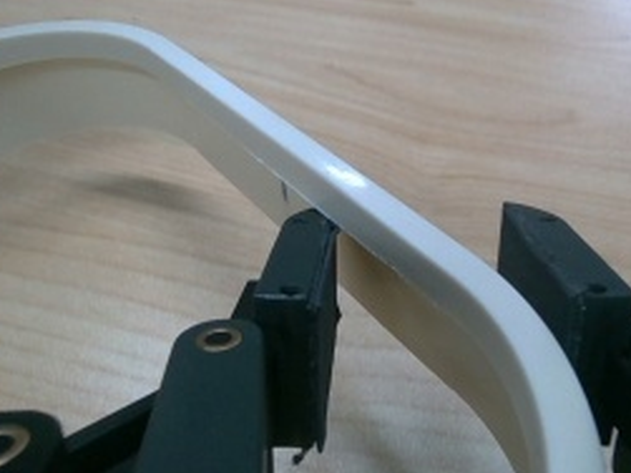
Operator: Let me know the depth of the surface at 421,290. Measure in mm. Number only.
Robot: 83
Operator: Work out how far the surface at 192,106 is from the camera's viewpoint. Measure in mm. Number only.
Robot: 132
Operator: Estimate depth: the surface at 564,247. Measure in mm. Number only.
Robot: 79
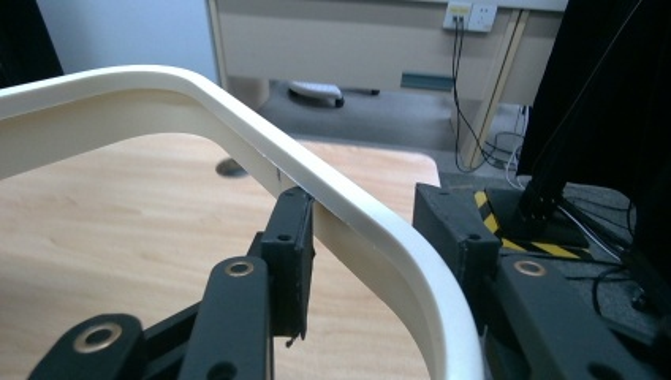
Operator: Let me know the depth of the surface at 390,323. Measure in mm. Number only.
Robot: 258
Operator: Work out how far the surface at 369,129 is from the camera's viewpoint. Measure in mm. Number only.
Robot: 1840
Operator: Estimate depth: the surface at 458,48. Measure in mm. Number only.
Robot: 1277
